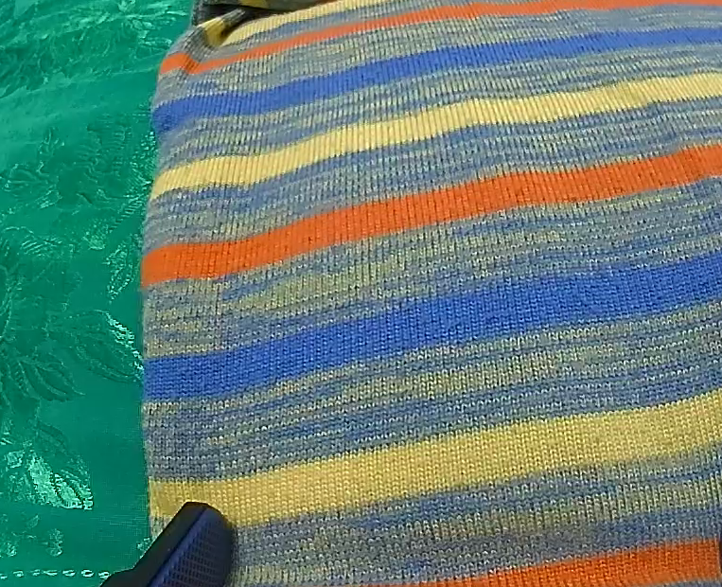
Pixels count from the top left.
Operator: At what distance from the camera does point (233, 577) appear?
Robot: 8.4 centimeters.
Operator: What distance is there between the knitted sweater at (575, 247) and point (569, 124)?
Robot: 3.1 centimeters.
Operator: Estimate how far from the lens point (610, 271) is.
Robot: 9.2 centimeters.
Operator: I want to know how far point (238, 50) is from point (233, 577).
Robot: 12.7 centimeters.
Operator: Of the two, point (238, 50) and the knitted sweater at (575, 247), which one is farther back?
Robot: Point (238, 50).
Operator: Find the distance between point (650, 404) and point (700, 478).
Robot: 1.5 centimeters.
